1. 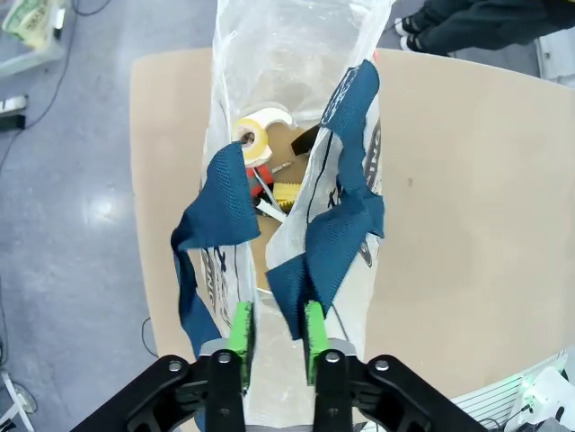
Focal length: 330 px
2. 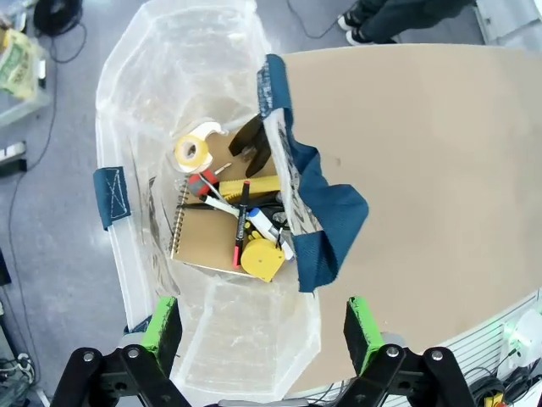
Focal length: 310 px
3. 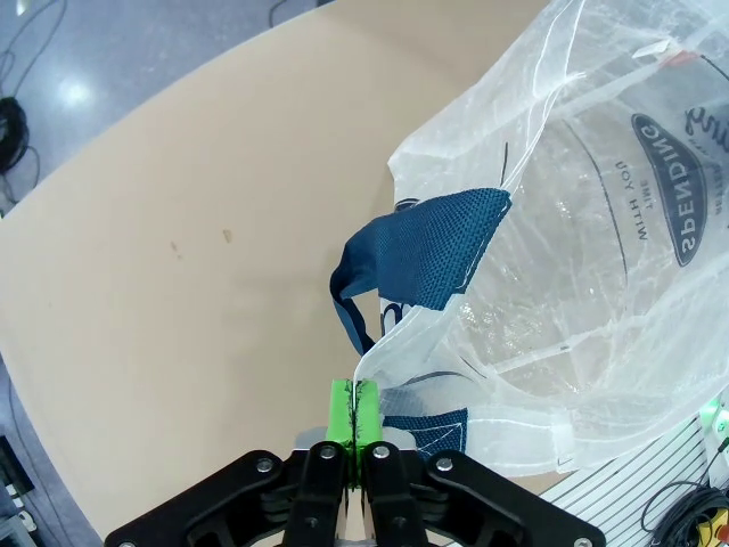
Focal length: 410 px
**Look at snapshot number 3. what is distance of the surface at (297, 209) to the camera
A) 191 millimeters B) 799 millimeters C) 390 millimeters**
C

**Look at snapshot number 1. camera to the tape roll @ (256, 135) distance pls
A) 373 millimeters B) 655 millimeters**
A

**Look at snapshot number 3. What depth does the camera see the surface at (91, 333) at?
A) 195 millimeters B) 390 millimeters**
B

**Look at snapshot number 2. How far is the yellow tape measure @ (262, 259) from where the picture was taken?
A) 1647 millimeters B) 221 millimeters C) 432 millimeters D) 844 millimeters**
C

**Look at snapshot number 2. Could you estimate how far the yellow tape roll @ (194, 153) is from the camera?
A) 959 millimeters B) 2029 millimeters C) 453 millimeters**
C

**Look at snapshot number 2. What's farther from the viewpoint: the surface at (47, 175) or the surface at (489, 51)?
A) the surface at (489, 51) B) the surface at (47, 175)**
B

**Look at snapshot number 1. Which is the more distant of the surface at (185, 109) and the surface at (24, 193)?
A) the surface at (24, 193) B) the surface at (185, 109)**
A

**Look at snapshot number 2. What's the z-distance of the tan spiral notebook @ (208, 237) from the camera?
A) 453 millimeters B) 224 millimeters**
A

